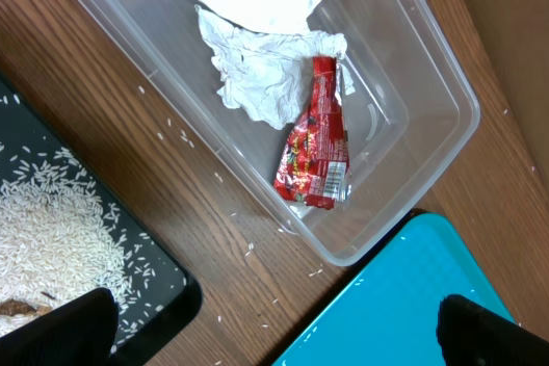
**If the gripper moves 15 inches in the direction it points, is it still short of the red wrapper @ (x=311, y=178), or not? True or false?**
false

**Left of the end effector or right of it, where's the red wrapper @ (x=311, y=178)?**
It's right for the red wrapper @ (x=311, y=178).

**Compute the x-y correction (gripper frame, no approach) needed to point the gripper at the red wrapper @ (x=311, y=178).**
It's 1.2 inches right and 2.3 inches down.

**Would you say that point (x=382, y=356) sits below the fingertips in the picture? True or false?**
True.

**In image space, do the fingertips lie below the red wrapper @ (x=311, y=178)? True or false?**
True.

